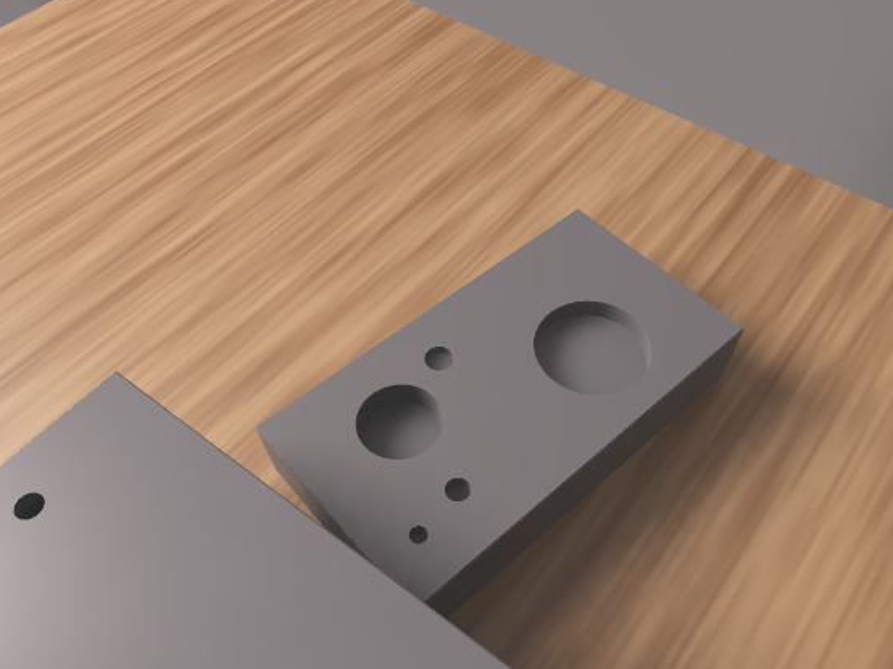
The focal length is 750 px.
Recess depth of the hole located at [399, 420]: 1 cm
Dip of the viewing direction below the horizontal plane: 52°
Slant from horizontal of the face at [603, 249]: 0°
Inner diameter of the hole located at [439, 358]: 1 cm
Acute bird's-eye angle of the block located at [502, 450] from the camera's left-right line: 41°
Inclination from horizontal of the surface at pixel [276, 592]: 0°
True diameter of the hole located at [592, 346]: 4 cm
